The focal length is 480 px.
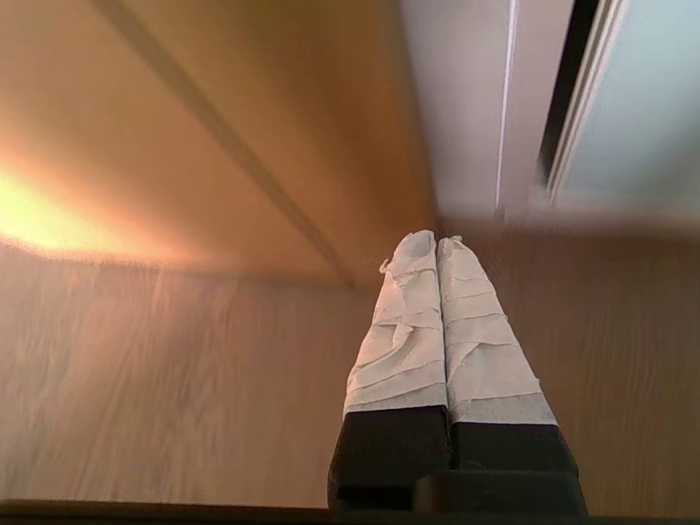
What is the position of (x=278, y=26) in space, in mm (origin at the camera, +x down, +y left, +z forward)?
(-142, 42, 288)

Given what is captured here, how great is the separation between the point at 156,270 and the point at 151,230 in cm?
25.4

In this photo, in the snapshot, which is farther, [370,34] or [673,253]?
[673,253]

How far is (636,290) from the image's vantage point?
2.401 feet

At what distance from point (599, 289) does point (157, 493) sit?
821 millimetres

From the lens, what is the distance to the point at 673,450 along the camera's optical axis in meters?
0.649

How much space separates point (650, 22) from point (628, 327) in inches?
19.28

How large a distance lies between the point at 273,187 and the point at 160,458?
0.592 meters

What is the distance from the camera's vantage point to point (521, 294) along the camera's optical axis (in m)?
0.776

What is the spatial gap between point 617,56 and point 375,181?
10.20 inches

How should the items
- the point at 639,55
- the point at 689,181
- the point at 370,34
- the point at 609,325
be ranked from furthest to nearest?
1. the point at 609,325
2. the point at 689,181
3. the point at 639,55
4. the point at 370,34

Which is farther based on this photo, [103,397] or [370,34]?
[103,397]

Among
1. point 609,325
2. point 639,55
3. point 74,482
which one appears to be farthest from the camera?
point 74,482

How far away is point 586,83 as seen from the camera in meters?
0.475

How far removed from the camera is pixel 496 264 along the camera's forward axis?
80.1cm

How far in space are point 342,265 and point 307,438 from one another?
299 millimetres

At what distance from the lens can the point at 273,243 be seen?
0.699m

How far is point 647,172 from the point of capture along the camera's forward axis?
23.91 inches

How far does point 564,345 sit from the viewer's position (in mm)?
733

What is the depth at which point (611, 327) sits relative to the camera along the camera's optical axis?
2.375ft

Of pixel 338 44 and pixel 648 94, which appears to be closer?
pixel 338 44

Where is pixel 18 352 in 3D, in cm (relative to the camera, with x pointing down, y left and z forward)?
(18.1, 66.3, 99.1)

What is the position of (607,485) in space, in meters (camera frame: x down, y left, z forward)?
(0.327, -0.378, 0.655)
